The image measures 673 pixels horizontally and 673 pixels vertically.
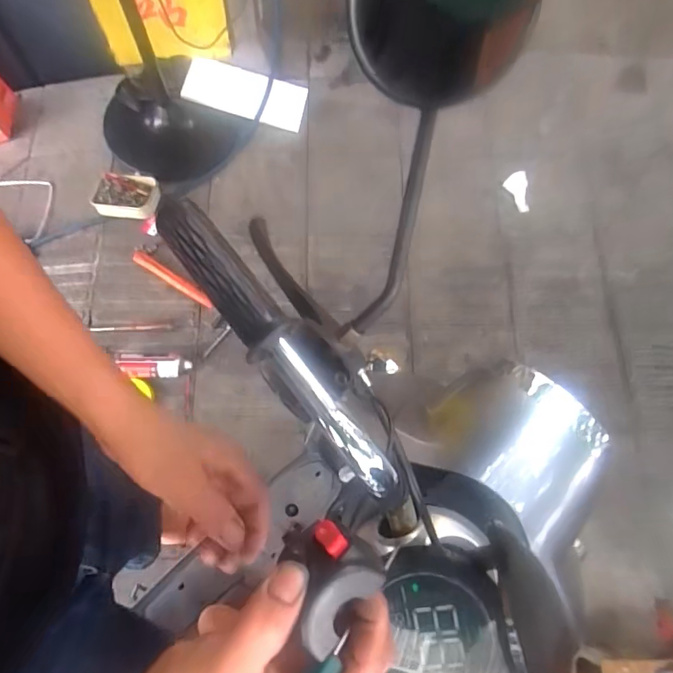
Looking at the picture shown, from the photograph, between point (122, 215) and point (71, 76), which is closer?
point (122, 215)

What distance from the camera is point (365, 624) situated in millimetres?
252

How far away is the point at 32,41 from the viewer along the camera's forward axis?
5.061ft

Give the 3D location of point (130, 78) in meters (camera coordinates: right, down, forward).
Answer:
(-0.628, -0.786, 1.524)

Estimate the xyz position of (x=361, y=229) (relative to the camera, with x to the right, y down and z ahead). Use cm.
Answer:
(7.8, -32.8, 152.7)

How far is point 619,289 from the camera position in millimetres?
1426

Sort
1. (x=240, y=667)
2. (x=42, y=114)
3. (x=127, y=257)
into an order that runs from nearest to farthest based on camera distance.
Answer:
1. (x=240, y=667)
2. (x=127, y=257)
3. (x=42, y=114)

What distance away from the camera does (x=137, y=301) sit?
4.469 ft

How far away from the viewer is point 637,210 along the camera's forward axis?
1.485m

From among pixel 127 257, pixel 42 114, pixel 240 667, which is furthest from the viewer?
pixel 42 114

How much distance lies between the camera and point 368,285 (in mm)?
1487

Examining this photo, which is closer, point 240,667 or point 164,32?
point 240,667

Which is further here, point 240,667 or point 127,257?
point 127,257

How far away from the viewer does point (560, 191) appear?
150.9 centimetres

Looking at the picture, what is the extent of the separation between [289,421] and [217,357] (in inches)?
10.17

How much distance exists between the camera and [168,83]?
1.483 metres

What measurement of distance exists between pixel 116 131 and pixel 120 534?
4.501 ft

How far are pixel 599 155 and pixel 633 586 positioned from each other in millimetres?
1219

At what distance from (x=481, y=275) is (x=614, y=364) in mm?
443

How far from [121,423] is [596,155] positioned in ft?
5.319

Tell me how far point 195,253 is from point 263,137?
17.58 inches

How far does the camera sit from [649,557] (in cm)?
127.9

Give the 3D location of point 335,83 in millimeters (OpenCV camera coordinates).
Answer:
(-4, -778, 1527)
